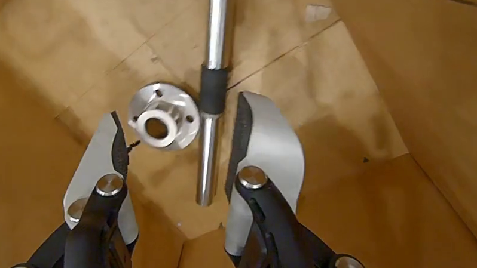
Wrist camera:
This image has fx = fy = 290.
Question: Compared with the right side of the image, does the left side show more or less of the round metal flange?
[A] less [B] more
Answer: B

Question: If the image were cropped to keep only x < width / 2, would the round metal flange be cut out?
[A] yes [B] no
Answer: B

